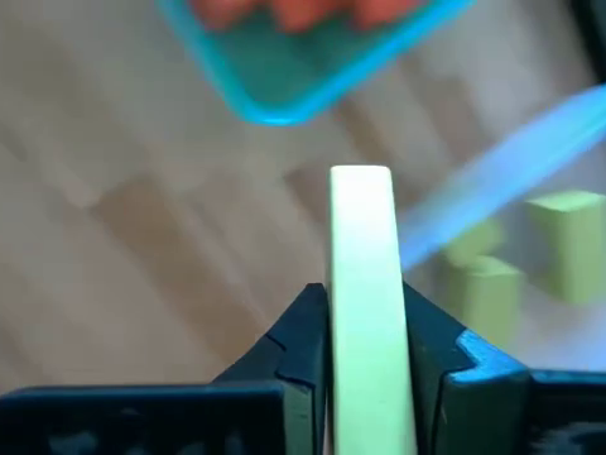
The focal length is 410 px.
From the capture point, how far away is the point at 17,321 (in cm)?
22.3

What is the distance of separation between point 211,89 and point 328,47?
2.52 inches

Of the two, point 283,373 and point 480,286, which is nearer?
point 283,373

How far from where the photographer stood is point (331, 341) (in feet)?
0.255

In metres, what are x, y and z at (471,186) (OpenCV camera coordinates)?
(0.090, -0.022, 0.217)

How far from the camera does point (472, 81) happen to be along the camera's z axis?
0.744 ft

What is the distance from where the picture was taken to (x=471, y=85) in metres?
0.227

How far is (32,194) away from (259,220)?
4.53 inches

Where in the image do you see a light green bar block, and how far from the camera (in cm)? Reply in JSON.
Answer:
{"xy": [362, 240], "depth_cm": 8.3}

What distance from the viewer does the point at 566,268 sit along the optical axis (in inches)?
9.01

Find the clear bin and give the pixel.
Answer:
(591,216)

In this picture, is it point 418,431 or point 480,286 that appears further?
point 480,286

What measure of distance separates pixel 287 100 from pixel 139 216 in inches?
3.91

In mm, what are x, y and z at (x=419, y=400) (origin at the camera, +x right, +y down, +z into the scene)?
(20, 29, 68)

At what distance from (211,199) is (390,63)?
4.74 inches

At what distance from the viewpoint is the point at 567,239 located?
22.4 centimetres

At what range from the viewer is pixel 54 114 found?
0.662 ft

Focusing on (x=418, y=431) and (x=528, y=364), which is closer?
(x=418, y=431)

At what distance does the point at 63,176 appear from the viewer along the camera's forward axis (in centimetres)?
20.9
